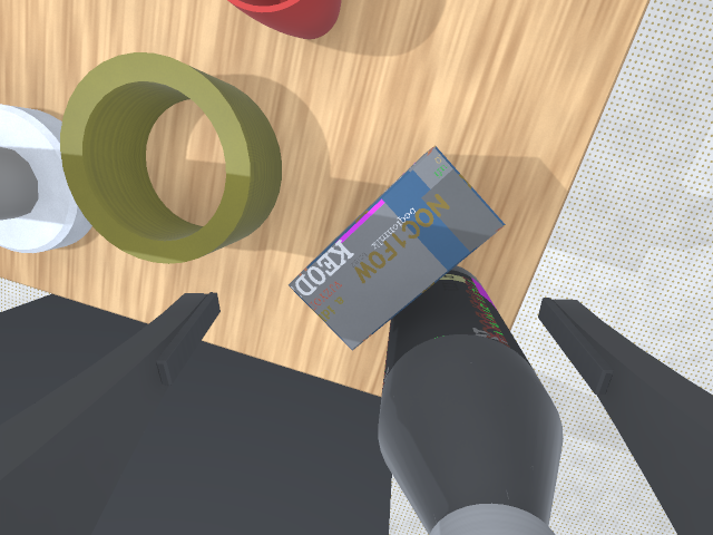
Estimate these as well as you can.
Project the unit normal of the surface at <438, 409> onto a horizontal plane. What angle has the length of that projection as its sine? about 65 deg
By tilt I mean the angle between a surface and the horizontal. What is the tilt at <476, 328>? about 90 deg
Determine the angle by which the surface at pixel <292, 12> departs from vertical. about 3 deg
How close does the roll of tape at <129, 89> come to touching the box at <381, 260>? about 4.2cm
